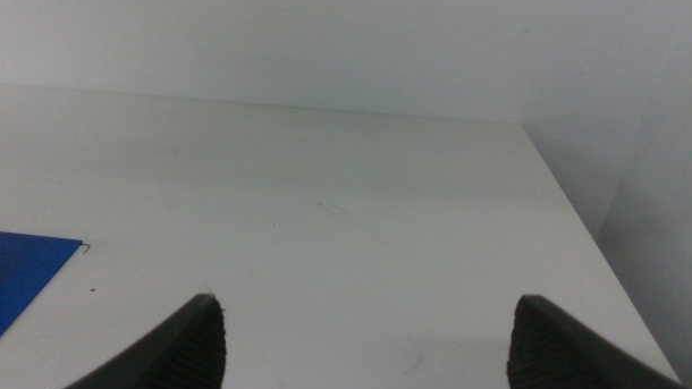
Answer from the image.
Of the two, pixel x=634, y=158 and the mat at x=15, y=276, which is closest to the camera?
The mat at x=15, y=276
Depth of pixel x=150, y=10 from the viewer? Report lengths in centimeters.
~59.7 cm
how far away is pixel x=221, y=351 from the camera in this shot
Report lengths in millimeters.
~115 mm
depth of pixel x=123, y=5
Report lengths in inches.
~23.4 in
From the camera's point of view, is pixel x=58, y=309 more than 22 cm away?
Yep
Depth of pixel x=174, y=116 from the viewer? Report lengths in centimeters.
~60.6 cm
